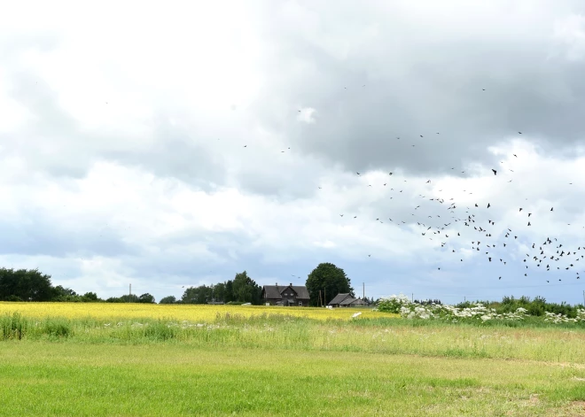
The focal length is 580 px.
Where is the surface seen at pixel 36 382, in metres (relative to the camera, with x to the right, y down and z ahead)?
(-7.11, 4.83, 16.05)

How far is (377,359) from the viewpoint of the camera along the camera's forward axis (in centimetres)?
2384

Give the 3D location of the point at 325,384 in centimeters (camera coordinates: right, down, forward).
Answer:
(93, 494, 1616)

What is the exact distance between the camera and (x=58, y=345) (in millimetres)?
27500

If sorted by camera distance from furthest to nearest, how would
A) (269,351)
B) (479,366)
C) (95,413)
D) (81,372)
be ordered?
(269,351)
(479,366)
(81,372)
(95,413)

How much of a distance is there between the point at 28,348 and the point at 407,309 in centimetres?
3635

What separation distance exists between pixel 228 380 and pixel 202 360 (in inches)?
217

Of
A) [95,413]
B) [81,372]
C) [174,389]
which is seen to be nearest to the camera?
[95,413]

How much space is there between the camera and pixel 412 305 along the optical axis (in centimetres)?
5953

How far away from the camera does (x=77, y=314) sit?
45906 mm

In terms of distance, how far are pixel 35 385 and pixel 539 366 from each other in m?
18.3

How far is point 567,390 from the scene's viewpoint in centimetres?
1586

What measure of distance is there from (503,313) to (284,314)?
19.5 m

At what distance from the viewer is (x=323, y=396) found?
1459 cm

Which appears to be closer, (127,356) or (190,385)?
(190,385)

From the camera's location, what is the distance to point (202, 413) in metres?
12.4

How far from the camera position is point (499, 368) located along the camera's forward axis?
69.8 ft

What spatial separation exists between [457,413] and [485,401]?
73.8 inches

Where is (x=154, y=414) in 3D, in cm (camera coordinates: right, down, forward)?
(-290, 435, 1216)

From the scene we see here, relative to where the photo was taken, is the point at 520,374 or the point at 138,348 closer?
the point at 520,374

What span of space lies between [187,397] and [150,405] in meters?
1.20

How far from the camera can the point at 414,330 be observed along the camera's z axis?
3388 centimetres

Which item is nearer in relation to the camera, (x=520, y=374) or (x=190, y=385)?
(x=190, y=385)
